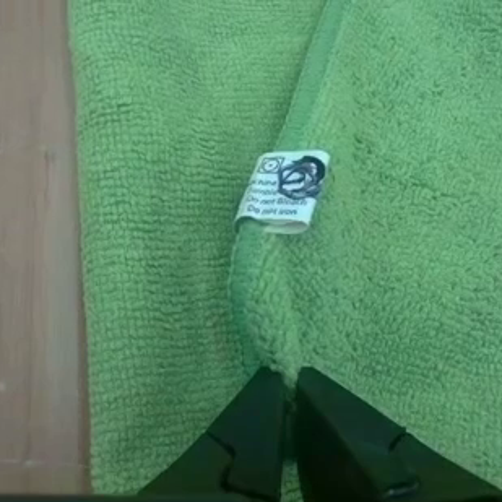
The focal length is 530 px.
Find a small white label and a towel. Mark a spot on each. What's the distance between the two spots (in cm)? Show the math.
Small white label: at (286, 184), depth ≈ 12.6 cm
Towel: at (463, 291), depth ≈ 13.3 cm
Gap in the image plane ≈ 5.2 cm
Depth gap = 13.3 − 12.6 = 0.7 cm
Straight-line distance = √(gap in the image plane² + depth gap²) = √(5.2² + 0.7²) = 5.2 cm
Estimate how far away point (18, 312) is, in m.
0.117
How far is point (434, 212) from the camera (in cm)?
14.0
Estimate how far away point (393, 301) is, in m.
0.130
